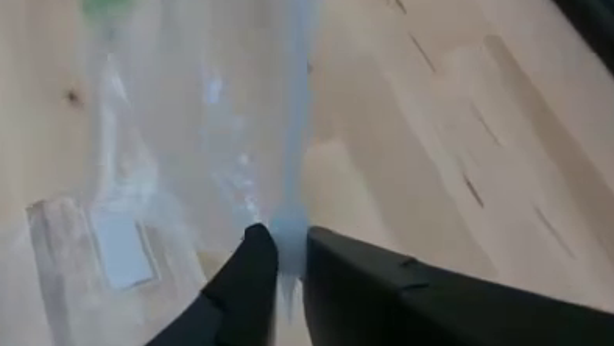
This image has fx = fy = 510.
Prompt: Is the camera closer to the spot at pixel (153,253) than to the spot at pixel (594,172)? Answer yes or no.
Response: Yes.

Prompt: Can you tell if the spot at pixel (398,66) is more than 21 centimetres away from the camera? Answer yes or no.
Response: Yes.

Prompt: How far is it from the spot at pixel (153,253) over to the spot at pixel (52,151)? No need to be exact. Don't use digits.
Response: Eight centimetres.

